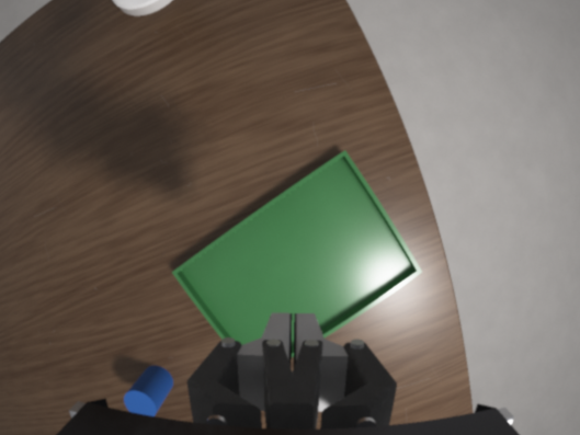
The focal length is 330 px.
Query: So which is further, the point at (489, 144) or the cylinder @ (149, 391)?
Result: The point at (489, 144) is deeper.
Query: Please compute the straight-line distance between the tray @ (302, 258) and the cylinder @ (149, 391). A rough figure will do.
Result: roughly 21 cm
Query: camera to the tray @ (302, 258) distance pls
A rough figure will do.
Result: It's roughly 32 cm from the lens.
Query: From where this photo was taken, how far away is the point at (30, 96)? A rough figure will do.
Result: About 31 cm.
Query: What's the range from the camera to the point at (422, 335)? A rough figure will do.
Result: Around 32 cm.
